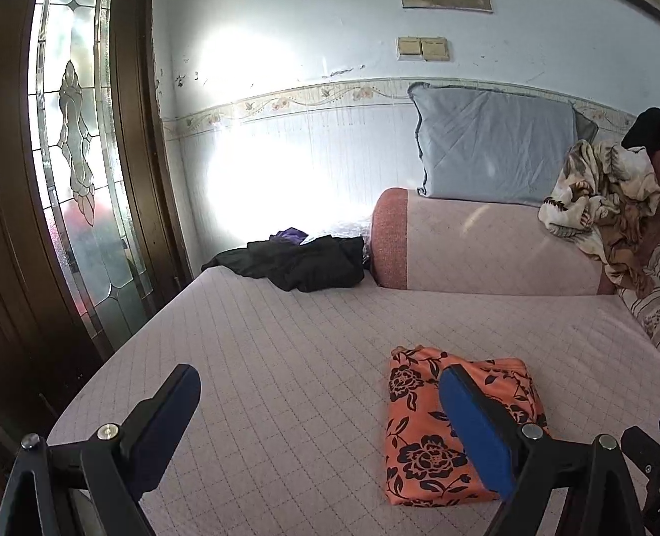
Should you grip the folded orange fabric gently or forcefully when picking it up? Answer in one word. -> Gently
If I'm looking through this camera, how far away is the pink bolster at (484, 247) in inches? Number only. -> 29.1
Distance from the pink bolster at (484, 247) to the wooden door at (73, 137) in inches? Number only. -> 50.1
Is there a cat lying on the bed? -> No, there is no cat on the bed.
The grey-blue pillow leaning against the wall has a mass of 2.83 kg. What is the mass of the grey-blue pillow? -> The grey-blue pillow has a mass of 2.83 kg.
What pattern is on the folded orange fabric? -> Black flowers and leaves
